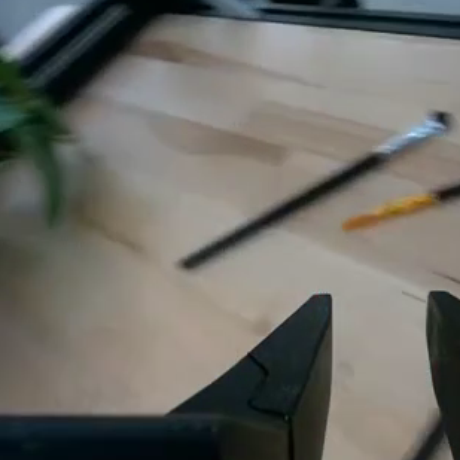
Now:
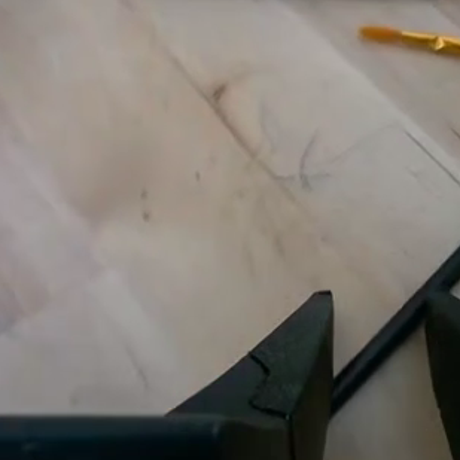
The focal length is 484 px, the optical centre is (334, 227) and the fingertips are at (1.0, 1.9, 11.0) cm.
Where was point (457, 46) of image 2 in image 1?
[418, 202]
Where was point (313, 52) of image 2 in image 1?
[317, 259]
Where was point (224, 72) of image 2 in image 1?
[264, 304]
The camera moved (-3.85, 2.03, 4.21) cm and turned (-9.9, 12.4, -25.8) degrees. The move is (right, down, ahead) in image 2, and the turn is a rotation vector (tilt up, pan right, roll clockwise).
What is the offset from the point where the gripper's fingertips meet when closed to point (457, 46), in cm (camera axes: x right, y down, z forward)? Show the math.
Match in image 1: (418, 202)
Lens distortion: small
With the camera's turn undone = (418, 202) rotated by (9.9, -12.4, 25.8) degrees = (337, 136)
Disparity in x = 337 - 457 = -120 px
Pixels from centre = 337 - 334 = 3 px
Depth = (focal length × move right - pixels from centre × move ahead) / disparity = (484 × (-3.85) - 3 × 4.21) / (-120) = (-1863.4 - 12.63) / (-120) = -1876.03 / (-120) = 15.6 cm
Right of the camera = (x - centre x) × depth / focal length = (457 - 334) × 15.6 / 484 = 4.0 cm
Down from the camera = (y - centre y) × depth / focal length = (46 - 227) × 15.6 / 484 = -5.8 cm
From the fingertips = (right, down, depth) - fingertips = (4.0, -5.8, 15.6) - (1.0, 1.9, 11.0) = (3.0, -7.7, 4.6) cm
Between the fingers? no
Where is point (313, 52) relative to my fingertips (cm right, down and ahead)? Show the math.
Match in image 1: (317, 259)
Lens distortion: small
With the camera's turn undone = (317, 259) rotated by (9.9, -12.4, 25.8) degrees = (219, 142)
Disparity in x = 219 - 313 = -94 px
Pixels from centre = 219 - 334 = -115 px
Depth = (focal length × move right - pixels from centre × move ahead) / disparity = (484 × (-3.85) - (-115) × 4.21) / (-94) = (-1863.4 - (-484.15)) / (-94) = -1379.25 / (-94) = 14.7 cm
Right of the camera = (x - centre x) × depth / focal length = (313 - 334) × 14.7 / 484 = -0.6 cm
Down from the camera = (y - centre y) × depth / focal length = (52 - 227) × 14.7 / 484 = -5.3 cm
From the fingertips = (right, down, depth) - fingertips = (-0.6, -5.3, 14.7) - (1.0, 1.9, 11.0) = (-1.6, -7.2, 3.7) cm
Between the fingers? no
